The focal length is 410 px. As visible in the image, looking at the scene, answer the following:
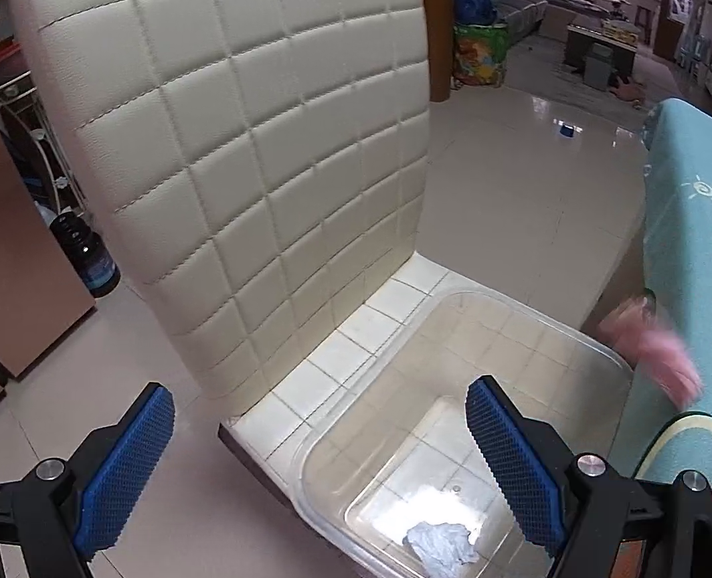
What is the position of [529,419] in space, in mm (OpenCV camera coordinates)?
(42, 32, 90)

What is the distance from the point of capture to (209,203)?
0.946 feet

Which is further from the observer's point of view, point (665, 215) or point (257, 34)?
point (665, 215)

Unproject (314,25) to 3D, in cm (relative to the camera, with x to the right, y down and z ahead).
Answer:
(-3.1, -22.3, 29.5)

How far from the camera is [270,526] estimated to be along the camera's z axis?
0.762 metres

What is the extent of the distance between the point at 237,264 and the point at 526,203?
4.582ft

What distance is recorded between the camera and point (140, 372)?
1.015m

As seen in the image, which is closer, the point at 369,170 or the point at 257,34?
the point at 257,34

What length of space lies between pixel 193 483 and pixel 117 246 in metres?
0.770

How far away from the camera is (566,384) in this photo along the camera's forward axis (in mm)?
383

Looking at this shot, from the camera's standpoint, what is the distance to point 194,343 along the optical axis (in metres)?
0.337

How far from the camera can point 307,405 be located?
0.487 meters

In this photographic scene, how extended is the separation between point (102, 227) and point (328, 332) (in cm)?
34.8

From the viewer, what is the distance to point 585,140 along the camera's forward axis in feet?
6.035

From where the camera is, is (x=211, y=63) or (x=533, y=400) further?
(x=533, y=400)

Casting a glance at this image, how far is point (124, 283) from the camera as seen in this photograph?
123.6 centimetres

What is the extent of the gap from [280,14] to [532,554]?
0.549 metres

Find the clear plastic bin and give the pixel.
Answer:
[555, 326]
